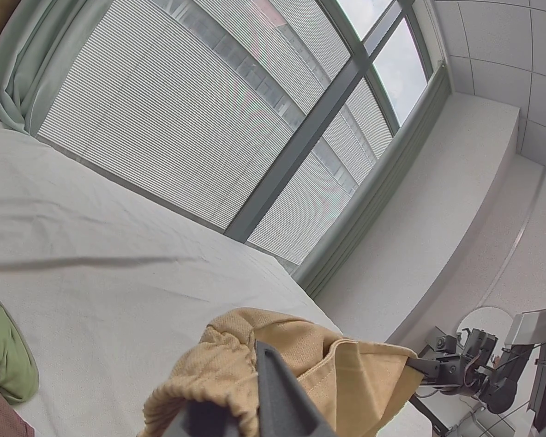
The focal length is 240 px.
the point at (x=353, y=325) distance from viewpoint - 7 ft
the point at (x=277, y=74) z distance from camera - 4 ft
the point at (x=195, y=15) compared to the point at (x=335, y=117), nearer - the point at (x=195, y=15)
depth order the point at (x=429, y=69) vs the point at (x=232, y=119) - farther - the point at (x=429, y=69)
estimated 3D distance, the point at (x=429, y=69) to the point at (x=195, y=15) - 8 ft
distance camera to the point at (x=190, y=148) - 4 ft
